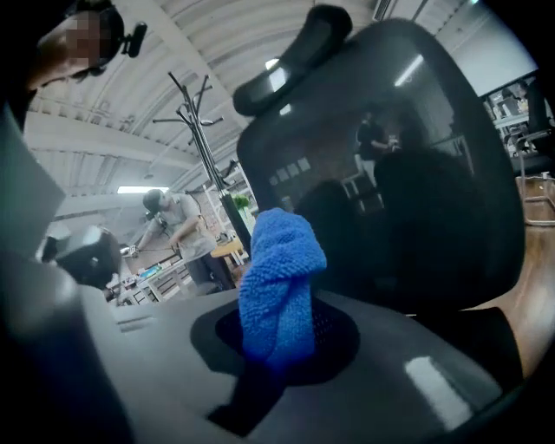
the blue cloth at <280, 278> depth value - 0.06 meters
the spot at <380, 263>/the spot at <304, 111> farther from lens - the spot at <304, 111>
distance the blue cloth at <280, 278> to the spot at <357, 258> - 0.16 meters
the spot at <357, 258> compared to the spot at <281, 176>, nearer - the spot at <357, 258>
estimated depth of the spot at <391, 227> - 0.14 meters
camera depth of the spot at <395, 264> - 0.13 meters
camera-to-spot at <243, 108> distance - 0.28 meters
